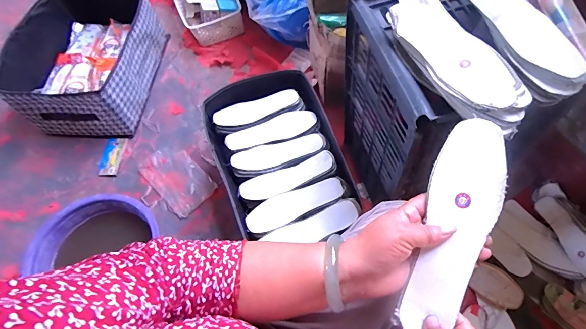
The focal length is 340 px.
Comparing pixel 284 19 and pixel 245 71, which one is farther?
pixel 245 71

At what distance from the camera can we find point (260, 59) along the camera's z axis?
118.6 cm

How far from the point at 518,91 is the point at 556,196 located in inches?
20.76

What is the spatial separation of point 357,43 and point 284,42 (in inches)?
22.51

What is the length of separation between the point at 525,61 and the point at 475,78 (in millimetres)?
93

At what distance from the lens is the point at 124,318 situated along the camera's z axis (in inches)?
10.19

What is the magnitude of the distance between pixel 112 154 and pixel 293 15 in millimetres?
665

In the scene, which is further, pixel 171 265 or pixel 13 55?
pixel 13 55

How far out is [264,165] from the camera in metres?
0.840

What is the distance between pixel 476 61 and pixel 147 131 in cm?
94.7

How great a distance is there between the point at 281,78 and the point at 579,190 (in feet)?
2.567

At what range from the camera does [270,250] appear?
34.3 cm

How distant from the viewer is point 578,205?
0.763 m

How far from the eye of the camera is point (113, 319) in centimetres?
25.2

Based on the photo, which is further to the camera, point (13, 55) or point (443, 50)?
point (13, 55)

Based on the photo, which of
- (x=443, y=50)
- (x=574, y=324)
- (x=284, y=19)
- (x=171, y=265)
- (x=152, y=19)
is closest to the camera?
(x=171, y=265)

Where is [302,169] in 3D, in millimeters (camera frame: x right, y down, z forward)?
(27, 13, 811)

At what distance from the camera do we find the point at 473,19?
56.0cm

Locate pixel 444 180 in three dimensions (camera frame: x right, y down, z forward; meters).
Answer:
(0.154, 0.017, 0.332)

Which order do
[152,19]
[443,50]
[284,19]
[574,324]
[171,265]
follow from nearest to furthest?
[171,265]
[443,50]
[574,324]
[284,19]
[152,19]

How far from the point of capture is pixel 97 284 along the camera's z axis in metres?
0.275

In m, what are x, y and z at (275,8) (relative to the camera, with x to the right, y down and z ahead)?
(-0.044, -0.443, 1.030)

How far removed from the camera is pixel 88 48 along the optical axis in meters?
1.253
